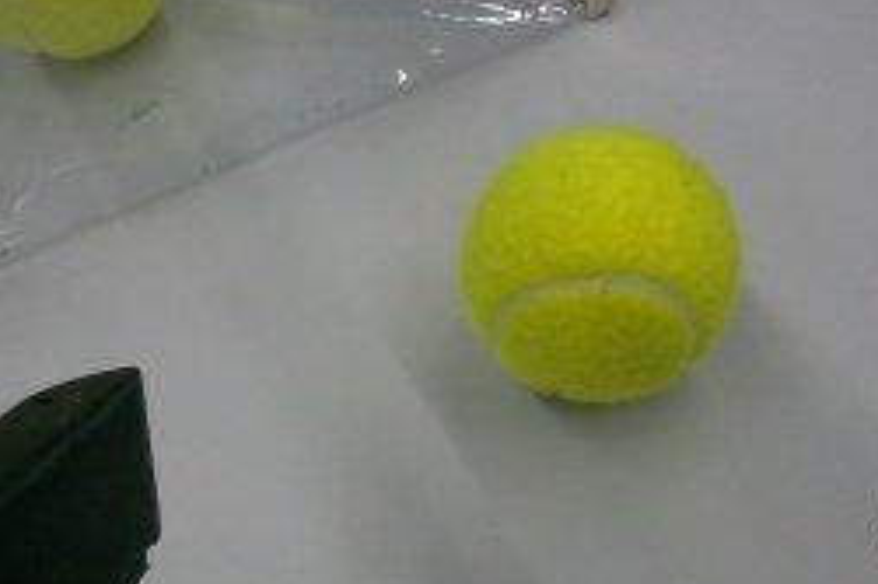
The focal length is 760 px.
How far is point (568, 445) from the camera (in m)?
0.203
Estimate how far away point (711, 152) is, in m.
0.244
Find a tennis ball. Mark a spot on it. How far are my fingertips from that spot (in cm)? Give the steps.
Where the fingertips would meet: at (516, 393), depth ~ 11.2 cm
Tennis ball: at (599, 271), depth ~ 15.6 cm
Forward = object depth - fingertip depth = 15.6 - 11.2 = 4.4 cm
Right of the fingertips ~ 2.1 cm
Down from the fingertips ~ -2.3 cm
Total distance = sqrt(forward**2 + right**2 + down**2) = sqrt(4.4**2 + 2.1**2 + (-2.3)**2) = 5.4 cm
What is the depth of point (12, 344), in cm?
21.4
